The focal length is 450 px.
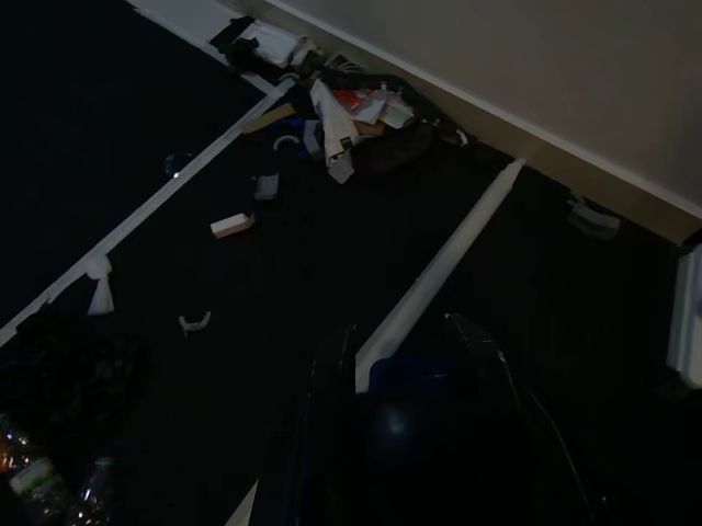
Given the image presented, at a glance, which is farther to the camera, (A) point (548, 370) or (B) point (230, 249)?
(B) point (230, 249)

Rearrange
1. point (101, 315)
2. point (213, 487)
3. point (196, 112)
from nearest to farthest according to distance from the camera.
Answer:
1. point (213, 487)
2. point (101, 315)
3. point (196, 112)

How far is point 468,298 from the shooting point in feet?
2.747

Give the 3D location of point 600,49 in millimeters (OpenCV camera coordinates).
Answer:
(376, -323, 671)

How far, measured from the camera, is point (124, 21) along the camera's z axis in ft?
4.210

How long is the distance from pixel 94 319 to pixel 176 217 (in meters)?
0.264

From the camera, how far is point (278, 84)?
112.4 centimetres

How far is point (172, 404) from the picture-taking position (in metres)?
0.815

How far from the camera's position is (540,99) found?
0.806 metres

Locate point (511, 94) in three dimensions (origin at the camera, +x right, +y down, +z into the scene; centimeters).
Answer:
(30.2, -32.0, 84.5)

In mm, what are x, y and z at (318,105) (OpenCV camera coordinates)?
(-78, -357, 1016)

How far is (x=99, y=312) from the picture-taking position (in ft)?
2.952

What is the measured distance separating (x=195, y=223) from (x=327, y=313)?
0.364 meters

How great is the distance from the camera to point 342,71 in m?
1.031

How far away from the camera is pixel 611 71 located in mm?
685

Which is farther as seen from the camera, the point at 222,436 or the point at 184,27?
the point at 184,27

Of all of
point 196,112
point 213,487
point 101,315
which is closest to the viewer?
point 213,487

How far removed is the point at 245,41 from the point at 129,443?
957mm

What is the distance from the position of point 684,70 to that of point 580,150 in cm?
22.1

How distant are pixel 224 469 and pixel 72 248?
0.587m

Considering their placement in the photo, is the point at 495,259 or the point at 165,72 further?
the point at 165,72

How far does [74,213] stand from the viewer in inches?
39.73

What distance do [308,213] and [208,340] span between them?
327mm
